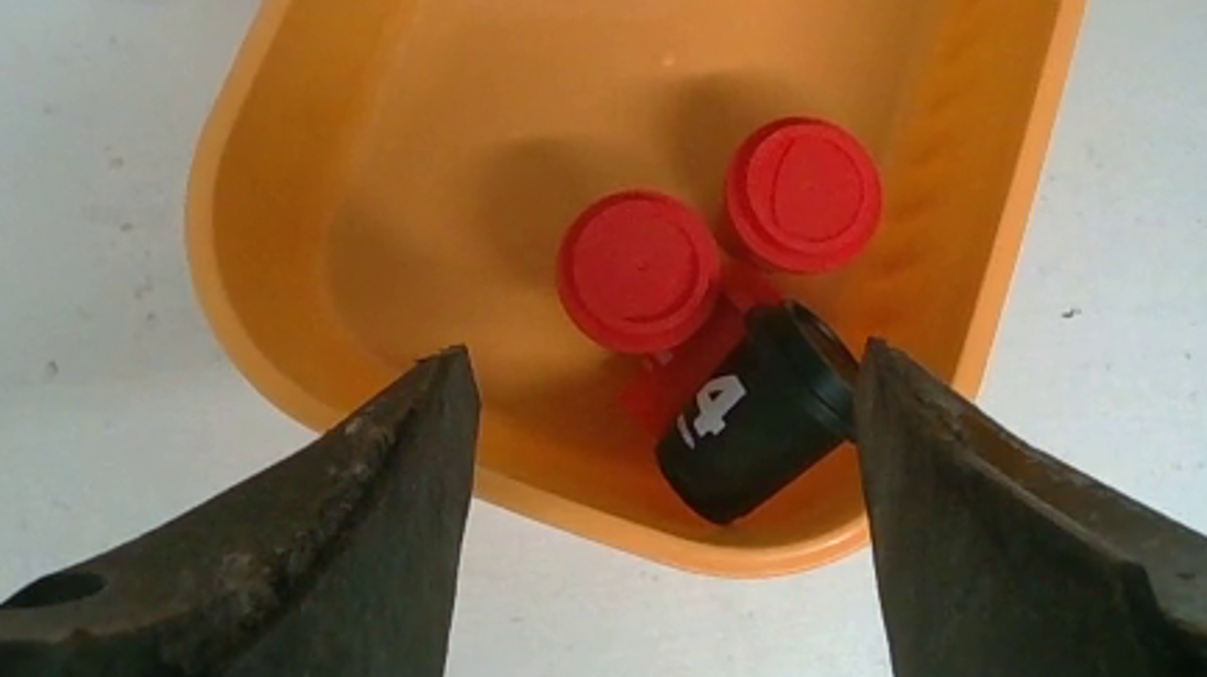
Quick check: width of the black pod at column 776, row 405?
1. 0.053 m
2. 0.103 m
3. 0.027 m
3
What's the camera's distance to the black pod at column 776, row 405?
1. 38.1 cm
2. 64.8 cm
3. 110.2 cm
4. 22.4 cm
4
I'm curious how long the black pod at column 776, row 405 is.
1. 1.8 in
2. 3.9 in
1
